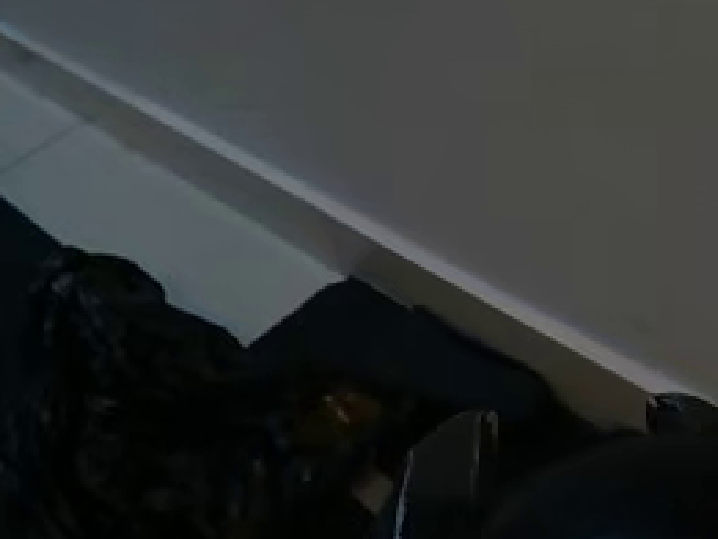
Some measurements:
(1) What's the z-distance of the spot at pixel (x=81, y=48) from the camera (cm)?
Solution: That's 127.7 cm.
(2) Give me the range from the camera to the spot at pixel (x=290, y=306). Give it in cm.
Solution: About 106.5 cm from the camera.
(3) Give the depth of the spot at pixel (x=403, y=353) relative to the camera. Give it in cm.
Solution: 95.1 cm.
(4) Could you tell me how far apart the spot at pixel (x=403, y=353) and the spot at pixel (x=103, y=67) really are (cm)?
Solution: It comes to 53.1 cm.
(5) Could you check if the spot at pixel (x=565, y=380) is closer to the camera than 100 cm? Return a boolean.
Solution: True
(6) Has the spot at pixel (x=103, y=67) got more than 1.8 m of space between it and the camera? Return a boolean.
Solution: False
